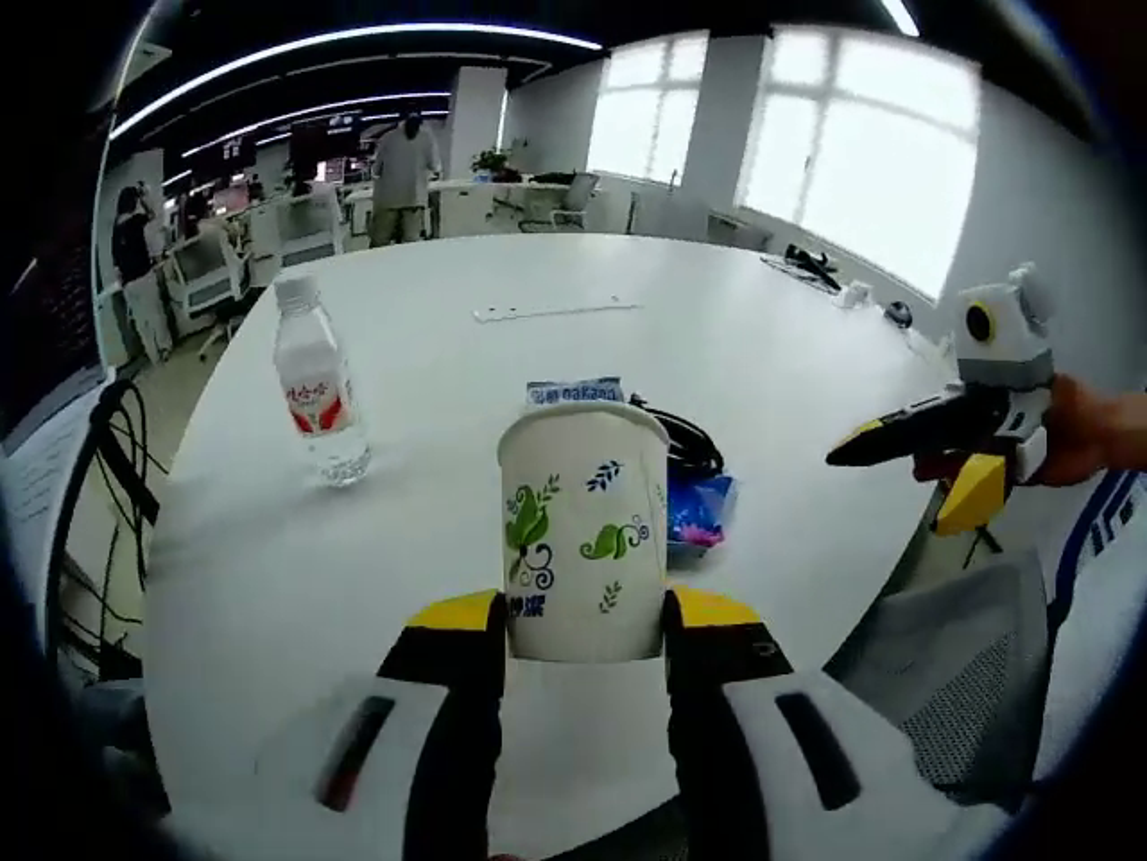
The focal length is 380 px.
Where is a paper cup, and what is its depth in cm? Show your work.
Location: (583, 465)
Endpoints: (502, 531), (665, 531)
Size in pixels = 665 − 502 = 163 px
Physical size ≈ 5.2 cm
Depth = focal length × physical size / size in pixels = 380 × 5.2 / 163 = 12.1 cm
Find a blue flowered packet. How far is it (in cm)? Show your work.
Location: (547, 393)
Endpoints: (527, 392), (620, 389)
Size in pixels = √((620 − 527)² + (392 − 389)²) = 93 px
Physical size ≈ 9.7 cm
Depth = focal length × physical size / size in pixels = 380 × 9.7 / 93 = 39.6 cm
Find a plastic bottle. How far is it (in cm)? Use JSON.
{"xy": [309, 357], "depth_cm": 20.3}
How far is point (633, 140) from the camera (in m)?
3.260
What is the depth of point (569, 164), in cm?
425.2
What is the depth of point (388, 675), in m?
0.063
